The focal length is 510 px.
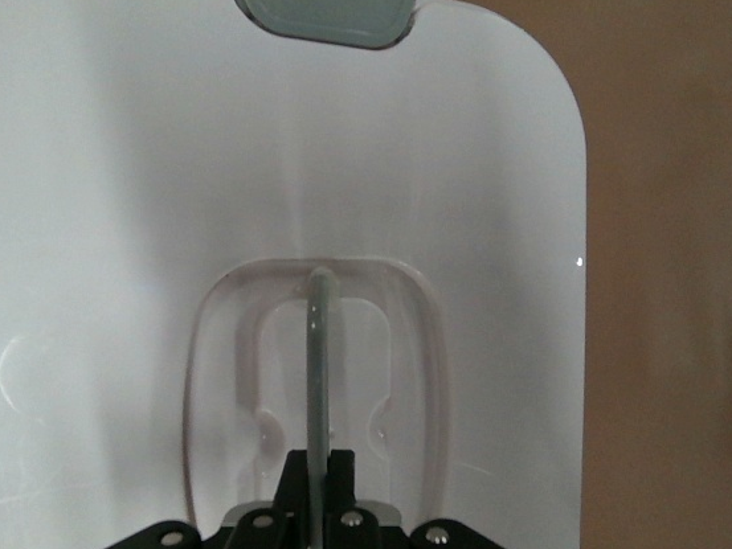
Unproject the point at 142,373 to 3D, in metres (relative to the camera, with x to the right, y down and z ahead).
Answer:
(-0.089, 0.039, 0.199)

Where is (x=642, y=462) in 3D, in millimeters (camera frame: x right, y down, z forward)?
(242, 165, 449)

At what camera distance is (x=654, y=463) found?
45.3 cm

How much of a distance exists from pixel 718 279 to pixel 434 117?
40.3cm

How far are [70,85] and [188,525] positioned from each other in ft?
0.537

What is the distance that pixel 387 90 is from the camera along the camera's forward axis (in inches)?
8.74

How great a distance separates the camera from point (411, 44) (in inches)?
8.69

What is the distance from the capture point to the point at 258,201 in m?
0.216

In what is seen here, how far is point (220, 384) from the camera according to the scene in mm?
209

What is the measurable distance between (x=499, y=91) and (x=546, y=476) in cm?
17.6

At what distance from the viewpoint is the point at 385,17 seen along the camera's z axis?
8.55 inches

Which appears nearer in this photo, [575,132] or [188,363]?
[188,363]

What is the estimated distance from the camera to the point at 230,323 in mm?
213

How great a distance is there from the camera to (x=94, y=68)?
0.623 feet

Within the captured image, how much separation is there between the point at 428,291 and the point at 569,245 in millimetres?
68

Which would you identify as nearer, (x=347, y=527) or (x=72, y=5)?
(x=347, y=527)

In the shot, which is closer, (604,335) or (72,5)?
(72,5)

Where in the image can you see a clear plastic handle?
[317,363]
